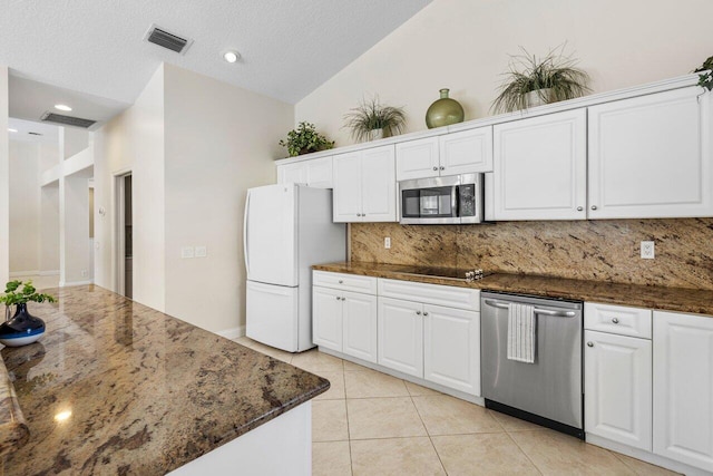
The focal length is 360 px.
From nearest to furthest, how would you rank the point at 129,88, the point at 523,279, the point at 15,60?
the point at 523,279 < the point at 15,60 < the point at 129,88

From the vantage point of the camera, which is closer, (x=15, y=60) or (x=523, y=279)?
(x=523, y=279)

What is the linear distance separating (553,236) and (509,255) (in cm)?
36

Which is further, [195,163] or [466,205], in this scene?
[195,163]

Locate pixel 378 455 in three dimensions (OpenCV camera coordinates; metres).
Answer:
(0.13, 1.26, 2.07)

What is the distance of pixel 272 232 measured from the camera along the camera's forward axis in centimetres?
371

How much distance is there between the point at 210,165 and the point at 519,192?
3133 millimetres

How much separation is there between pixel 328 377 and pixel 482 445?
1.42m

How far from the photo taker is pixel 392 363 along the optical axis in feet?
9.90

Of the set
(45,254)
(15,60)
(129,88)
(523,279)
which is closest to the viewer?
(523,279)

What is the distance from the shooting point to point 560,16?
2.71 meters

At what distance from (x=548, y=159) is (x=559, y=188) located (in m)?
0.21

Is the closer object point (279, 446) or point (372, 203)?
point (279, 446)

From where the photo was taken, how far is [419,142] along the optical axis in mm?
3088

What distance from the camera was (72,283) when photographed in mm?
7207

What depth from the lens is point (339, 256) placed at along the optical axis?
4.05 m

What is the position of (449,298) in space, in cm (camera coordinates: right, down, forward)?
(69, 45, 264)

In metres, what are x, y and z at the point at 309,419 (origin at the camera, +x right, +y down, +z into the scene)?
(-0.13, 0.48, 0.95)

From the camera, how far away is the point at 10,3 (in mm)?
2715

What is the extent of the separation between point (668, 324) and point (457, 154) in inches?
67.5

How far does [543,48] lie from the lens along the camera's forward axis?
9.20ft

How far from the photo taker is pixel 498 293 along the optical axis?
240 centimetres

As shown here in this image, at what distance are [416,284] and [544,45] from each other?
213 cm
